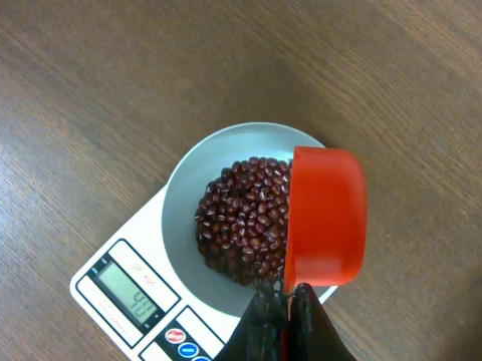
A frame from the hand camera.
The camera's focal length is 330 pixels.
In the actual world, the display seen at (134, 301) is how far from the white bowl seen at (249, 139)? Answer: 0.155 metres
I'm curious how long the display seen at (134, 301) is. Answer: 0.051 metres
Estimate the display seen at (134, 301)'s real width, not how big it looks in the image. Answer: 0.020 metres
